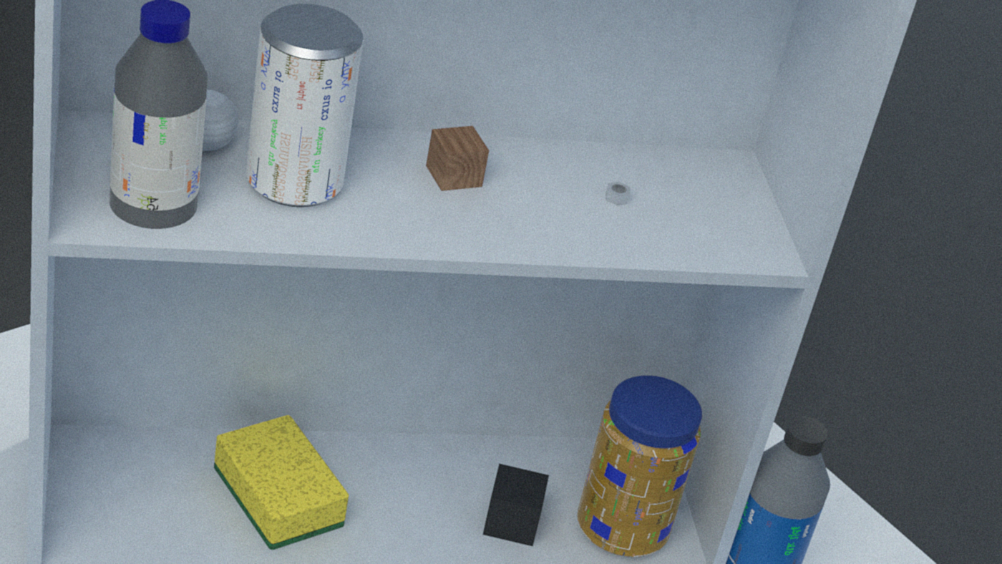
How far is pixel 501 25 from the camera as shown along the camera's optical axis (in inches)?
51.21

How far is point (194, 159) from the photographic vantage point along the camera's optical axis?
46.85 inches

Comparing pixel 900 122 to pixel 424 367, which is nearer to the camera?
pixel 424 367

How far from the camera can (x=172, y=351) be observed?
1442 mm

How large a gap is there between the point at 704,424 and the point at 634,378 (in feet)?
0.31

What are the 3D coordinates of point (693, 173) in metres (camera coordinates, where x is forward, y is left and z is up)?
(1.362, -0.140, 0.079)

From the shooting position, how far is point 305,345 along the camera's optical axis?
4.778ft

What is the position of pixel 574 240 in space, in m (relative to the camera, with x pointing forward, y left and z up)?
(1.271, -0.050, 0.028)

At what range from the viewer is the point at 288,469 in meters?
1.42

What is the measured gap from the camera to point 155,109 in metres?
1.15

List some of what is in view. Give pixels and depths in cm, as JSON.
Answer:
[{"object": "jar", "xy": [640, 465], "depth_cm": 139.4}]

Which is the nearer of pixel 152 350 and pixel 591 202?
pixel 591 202

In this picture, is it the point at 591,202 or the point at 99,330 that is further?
the point at 99,330

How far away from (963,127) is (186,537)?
8.812 feet

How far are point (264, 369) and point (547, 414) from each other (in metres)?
0.24

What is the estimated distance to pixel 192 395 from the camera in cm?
147.2

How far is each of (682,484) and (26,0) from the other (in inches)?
97.50

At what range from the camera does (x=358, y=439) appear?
1.51 meters
